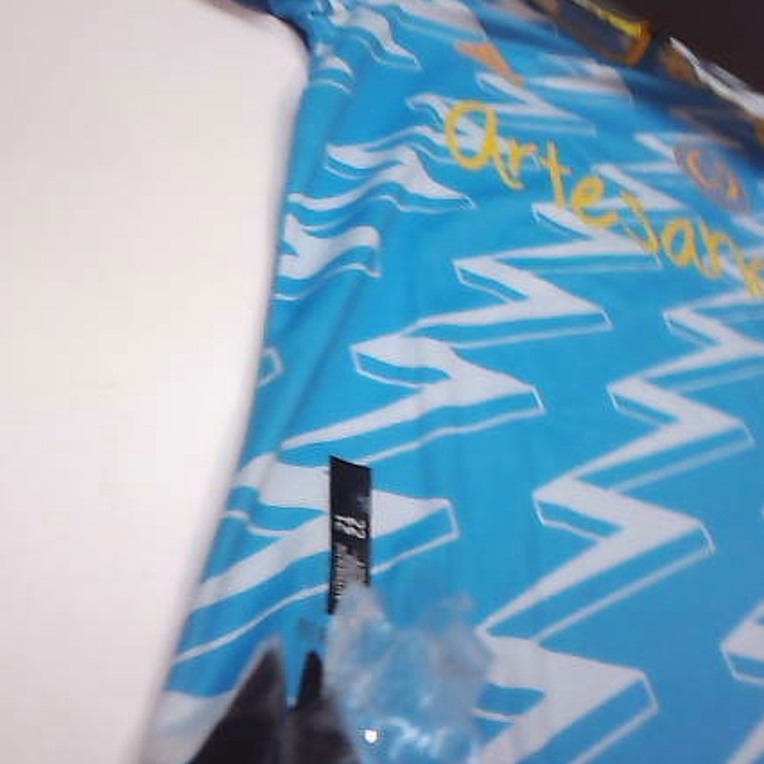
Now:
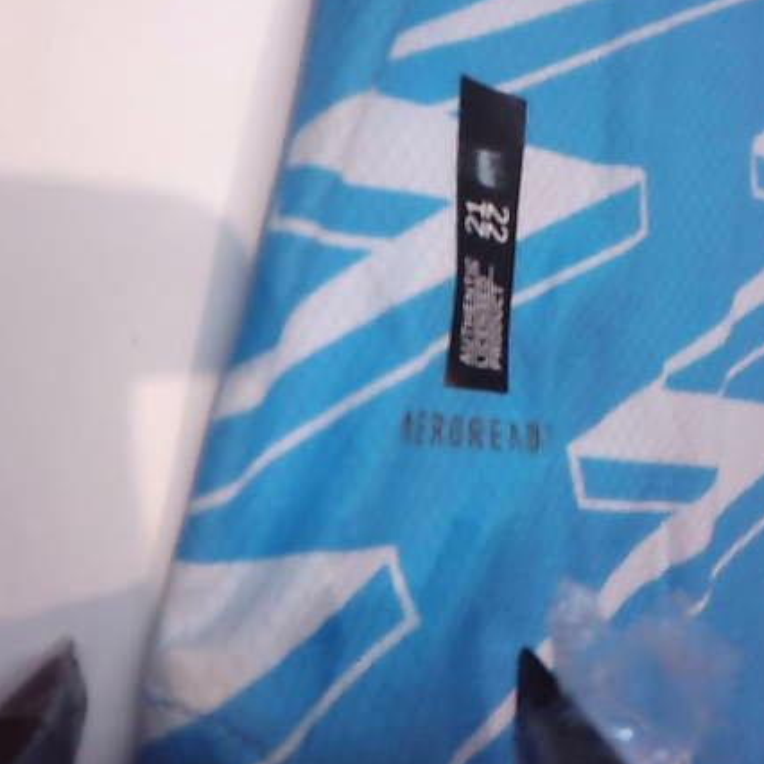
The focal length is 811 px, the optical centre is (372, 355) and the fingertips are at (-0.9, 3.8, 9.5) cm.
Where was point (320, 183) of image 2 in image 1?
[248, 495]
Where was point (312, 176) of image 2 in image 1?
[243, 492]
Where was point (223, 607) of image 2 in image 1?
[188, 716]
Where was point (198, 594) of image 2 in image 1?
[174, 707]
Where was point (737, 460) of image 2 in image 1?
[565, 695]
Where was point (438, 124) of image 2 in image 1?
[317, 477]
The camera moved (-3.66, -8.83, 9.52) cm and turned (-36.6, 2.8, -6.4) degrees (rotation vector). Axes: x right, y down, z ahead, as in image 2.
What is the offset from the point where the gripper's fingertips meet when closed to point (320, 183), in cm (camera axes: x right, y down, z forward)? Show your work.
Match in image 1: (248, 495)
Lens distortion: small
With the camera's turn undone = (248, 495) rotated by (36.6, -2.8, 6.4) degrees = (205, -75)
Shift in y = -75 − 183 = -258 px
Pixels from centre = -75 − 355 = -430 px
Depth = (focal length × move down − pixels from centre × move ahead) / shift = (811 × (-8.83) − (-430) × 9.52) / (-258) = (-7161.13 − (-4093.6)) / (-258) = -3067.53 / (-258) = 11.9 cm
Right of the camera = (x − centre x) × depth / focal length = (320 − 372) × 11.9 / 811 = -0.8 cm
Down from the camera = (y − centre y) × depth / focal length = (183 − 355) × 11.9 / 811 = -2.5 cm
Offset = (right, down, depth) − fingertips = (-0.8, -2.5, 11.9) − (-0.9, 3.8, 9.5) = (0.1, -6.3, 2.4) cm
Between the fingers? no
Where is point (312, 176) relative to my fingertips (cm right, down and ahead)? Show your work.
Match in image 1: (243, 492)
Lens distortion: small
With the camera's turn undone = (243, 492) rotated by (36.6, -2.8, 6.4) degrees = (200, -80)
Shift in y = -80 − 176 = -256 px
Pixels from centre = -80 − 355 = -435 px
Depth = (focal length × move down − pixels from centre × move ahead) / shift = (811 × (-8.83) − (-435) × 9.52) / (-256) = (-7161.13 − (-4141.2)) / (-256) = -3019.93 / (-256) = 11.8 cm
Right of the camera = (x − centre x) × depth / focal length = (312 − 372) × 11.8 / 811 = -0.9 cm
Down from the camera = (y − centre y) × depth / focal length = (176 − 355) × 11.8 / 811 = -2.6 cm
Offset = (right, down, depth) − fingertips = (-0.9, -2.6, 11.8) − (-0.9, 3.8, 9.5) = (0.0, -6.4, 2.3) cm
Between the fingers? no
